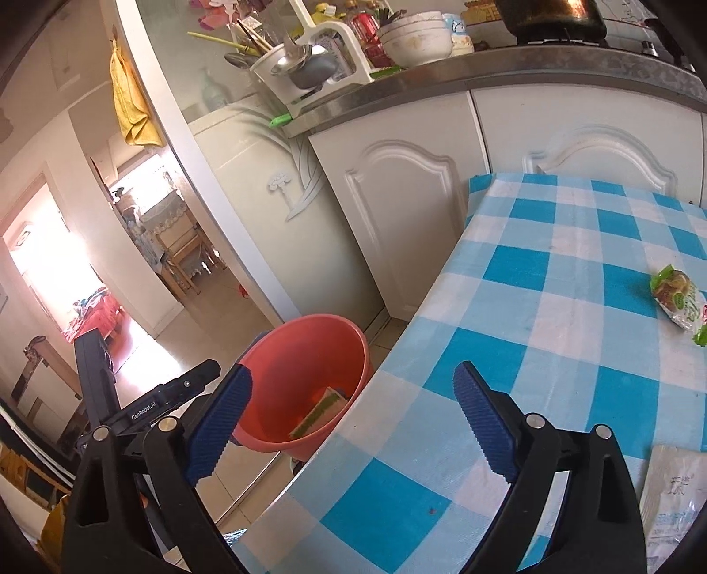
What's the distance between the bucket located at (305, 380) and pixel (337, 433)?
about 13 inches

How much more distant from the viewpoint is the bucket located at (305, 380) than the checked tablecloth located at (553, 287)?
about 12 inches

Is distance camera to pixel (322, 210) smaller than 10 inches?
no

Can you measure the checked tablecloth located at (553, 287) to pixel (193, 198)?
about 27 inches

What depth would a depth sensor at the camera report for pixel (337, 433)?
about 7 inches

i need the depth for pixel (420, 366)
about 7 inches

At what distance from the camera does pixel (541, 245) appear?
about 9 inches

